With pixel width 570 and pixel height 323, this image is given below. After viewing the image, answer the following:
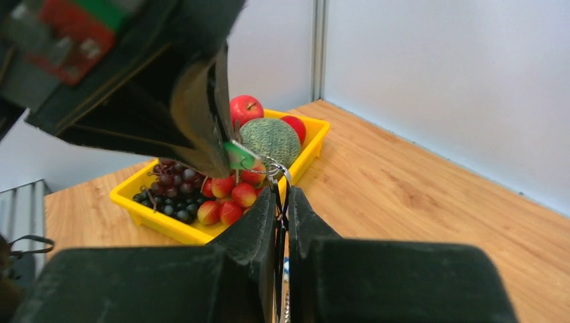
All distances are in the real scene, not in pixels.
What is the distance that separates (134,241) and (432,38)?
0.656m

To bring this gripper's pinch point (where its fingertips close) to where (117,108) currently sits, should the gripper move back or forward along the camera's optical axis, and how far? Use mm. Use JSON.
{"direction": "back", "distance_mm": 45}

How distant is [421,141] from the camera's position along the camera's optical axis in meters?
0.662

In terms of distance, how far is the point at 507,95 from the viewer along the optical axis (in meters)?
0.496

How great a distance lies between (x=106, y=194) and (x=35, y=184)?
0.528 ft

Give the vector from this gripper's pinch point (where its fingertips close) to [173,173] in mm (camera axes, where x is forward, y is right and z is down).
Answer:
(318, -171, 5)

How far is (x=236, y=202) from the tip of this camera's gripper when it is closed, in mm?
305

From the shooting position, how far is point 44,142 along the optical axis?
1.835ft

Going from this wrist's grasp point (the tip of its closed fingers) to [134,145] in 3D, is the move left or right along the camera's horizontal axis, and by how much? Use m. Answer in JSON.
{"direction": "left", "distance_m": 0.059}

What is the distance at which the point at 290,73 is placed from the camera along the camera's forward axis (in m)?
0.819

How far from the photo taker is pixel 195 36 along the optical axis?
4.9 centimetres

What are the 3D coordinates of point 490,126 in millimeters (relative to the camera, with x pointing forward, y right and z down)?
(535, 390, -62)

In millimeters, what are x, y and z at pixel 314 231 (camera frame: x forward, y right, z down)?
(88, 10, 22)

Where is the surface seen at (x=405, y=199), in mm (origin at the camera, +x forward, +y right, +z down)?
(511, 219, 70)

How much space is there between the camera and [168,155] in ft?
0.453

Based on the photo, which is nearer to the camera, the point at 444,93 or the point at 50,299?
the point at 50,299

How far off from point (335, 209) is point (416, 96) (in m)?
0.336

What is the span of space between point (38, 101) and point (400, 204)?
52.0cm

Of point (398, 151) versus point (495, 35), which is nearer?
point (495, 35)

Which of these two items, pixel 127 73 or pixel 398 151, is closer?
pixel 127 73

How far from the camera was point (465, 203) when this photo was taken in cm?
49.8

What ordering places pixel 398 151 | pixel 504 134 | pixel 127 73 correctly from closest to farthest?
pixel 127 73, pixel 504 134, pixel 398 151

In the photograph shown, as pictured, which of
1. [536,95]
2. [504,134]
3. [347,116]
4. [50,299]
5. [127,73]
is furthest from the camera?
[347,116]

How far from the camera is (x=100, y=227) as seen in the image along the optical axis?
479 millimetres

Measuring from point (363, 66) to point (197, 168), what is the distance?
672 mm

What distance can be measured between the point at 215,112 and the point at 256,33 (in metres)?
0.661

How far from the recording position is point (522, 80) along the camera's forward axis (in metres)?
0.471
